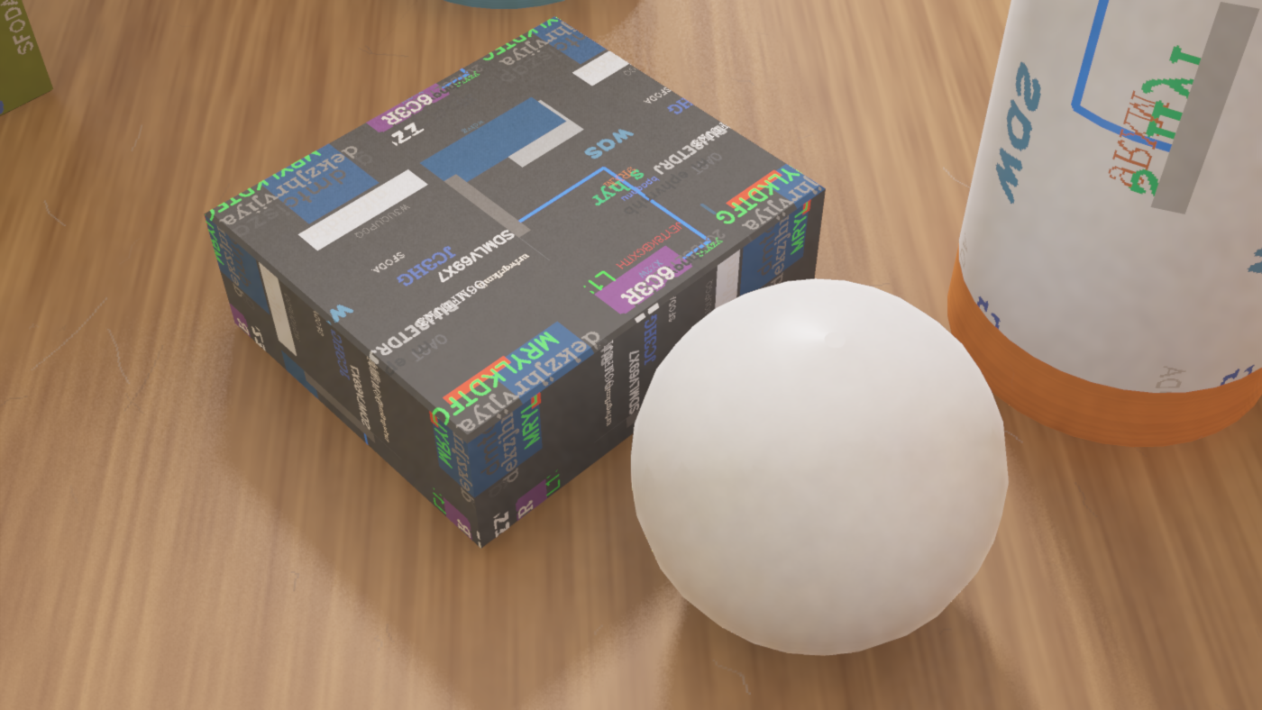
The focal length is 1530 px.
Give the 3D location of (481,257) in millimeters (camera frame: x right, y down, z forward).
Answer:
(-26, -17, 262)

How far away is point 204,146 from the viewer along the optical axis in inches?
12.88

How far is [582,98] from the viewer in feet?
0.953

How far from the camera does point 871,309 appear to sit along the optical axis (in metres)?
0.219

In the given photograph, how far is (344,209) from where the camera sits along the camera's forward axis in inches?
10.63

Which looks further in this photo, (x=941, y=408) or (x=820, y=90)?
(x=820, y=90)

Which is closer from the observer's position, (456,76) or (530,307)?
(530,307)

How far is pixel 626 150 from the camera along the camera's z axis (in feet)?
0.920

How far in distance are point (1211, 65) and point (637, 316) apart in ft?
0.313

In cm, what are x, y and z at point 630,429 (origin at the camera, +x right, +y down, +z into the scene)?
(0.0, 1.3, 27.2)

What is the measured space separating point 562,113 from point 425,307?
5.5 centimetres

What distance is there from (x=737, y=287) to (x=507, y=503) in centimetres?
5.6

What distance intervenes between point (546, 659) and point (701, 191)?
0.087 m

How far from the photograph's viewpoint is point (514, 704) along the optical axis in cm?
23.8

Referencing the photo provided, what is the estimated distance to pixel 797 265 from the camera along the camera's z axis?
28.3cm

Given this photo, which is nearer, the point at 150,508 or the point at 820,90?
the point at 150,508

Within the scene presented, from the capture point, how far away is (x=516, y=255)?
0.860 feet

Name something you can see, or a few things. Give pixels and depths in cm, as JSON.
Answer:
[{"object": "ball", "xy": [819, 467], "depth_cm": 20.5}]
